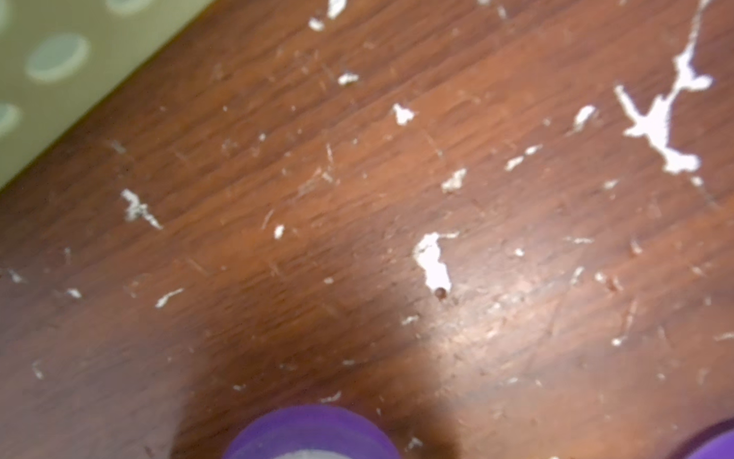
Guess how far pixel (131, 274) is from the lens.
0.073 meters
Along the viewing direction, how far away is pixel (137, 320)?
0.074 meters
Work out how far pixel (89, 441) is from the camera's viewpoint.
0.075 meters
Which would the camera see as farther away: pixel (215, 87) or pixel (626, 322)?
Pixel (626, 322)
